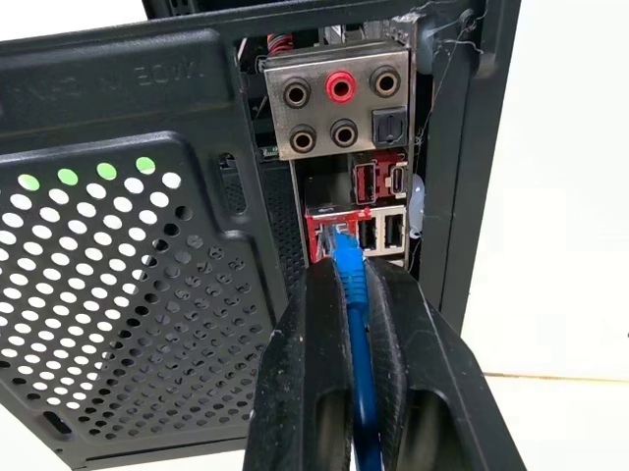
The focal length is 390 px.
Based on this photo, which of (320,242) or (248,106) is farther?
(320,242)

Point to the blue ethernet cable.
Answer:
[351, 285]

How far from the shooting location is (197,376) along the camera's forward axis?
16.1 centimetres

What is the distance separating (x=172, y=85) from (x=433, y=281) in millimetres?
106

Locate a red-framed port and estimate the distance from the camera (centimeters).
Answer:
(329,236), 12.2 centimeters

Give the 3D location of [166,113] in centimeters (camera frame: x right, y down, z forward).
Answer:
(-3.6, -3.1, 9.8)

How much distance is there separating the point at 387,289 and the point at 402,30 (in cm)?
6.6

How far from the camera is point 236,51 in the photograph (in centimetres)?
9.2

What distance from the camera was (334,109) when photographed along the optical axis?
10.4 centimetres

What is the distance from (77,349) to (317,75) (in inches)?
5.12

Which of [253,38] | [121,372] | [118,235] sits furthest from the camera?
[121,372]

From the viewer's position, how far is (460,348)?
64mm

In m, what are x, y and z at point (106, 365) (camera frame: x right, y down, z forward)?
(-0.081, 0.051, 0.153)

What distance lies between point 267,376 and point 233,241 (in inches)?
2.53

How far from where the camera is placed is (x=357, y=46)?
0.100m

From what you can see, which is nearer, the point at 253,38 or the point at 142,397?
the point at 253,38

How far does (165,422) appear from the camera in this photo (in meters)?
0.178

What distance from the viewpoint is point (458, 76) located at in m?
0.100

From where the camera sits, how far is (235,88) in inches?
3.78
